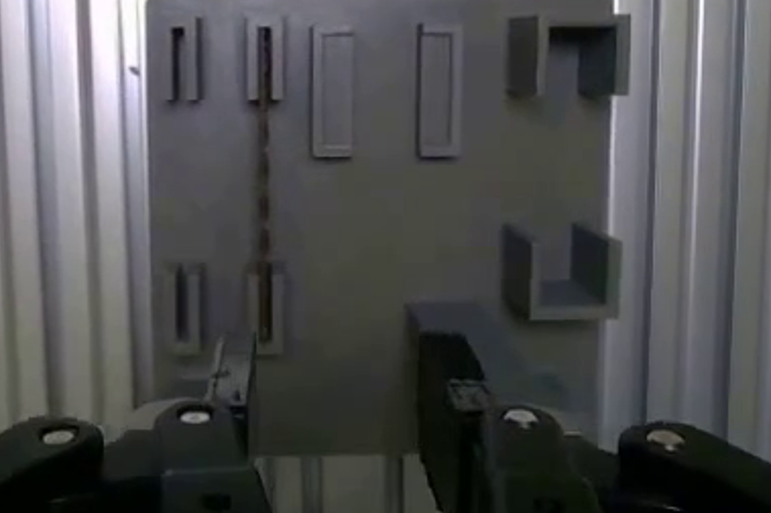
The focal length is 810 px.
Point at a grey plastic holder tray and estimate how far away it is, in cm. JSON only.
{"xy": [442, 112], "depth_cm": 35.2}
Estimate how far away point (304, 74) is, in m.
0.353
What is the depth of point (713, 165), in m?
0.371
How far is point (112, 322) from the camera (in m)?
0.372
